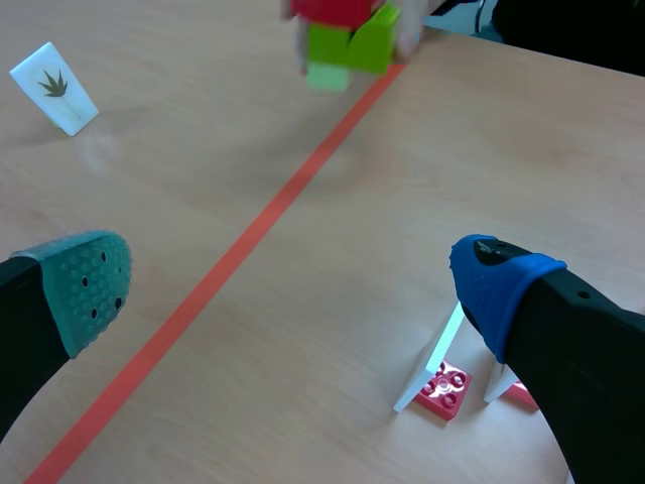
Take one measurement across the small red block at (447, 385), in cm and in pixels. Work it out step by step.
Actual size ≈ 3.6 cm
Edge pixels: (431, 412), (458, 369)
Apparent size = √((458 - 431)² + (412 - 369)²) = 51 px
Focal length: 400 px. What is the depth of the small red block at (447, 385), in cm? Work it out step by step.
Distance from the camera = focal length · actual size / apparent size = 400 · 3.6 / 51 = 28.2 cm
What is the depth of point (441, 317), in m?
0.334
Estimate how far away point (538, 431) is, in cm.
28.4
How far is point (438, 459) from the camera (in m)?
0.276
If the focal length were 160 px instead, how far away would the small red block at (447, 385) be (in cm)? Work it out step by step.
Distance from the camera = focal length · actual size / apparent size = 160 · 3.6 / 51 = 11.3 cm
